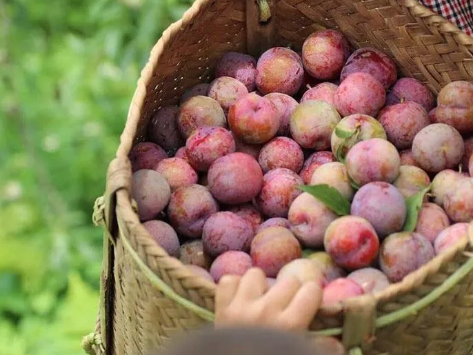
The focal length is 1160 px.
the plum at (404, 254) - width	4.2 cm
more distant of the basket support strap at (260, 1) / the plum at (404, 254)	The basket support strap
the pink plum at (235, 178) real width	4.6 cm
